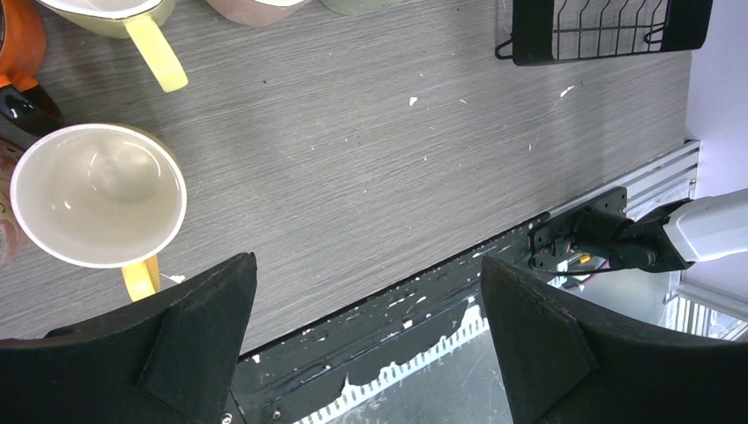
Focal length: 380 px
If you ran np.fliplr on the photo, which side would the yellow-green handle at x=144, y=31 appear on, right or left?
Right
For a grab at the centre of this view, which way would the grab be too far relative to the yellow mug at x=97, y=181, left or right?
Right
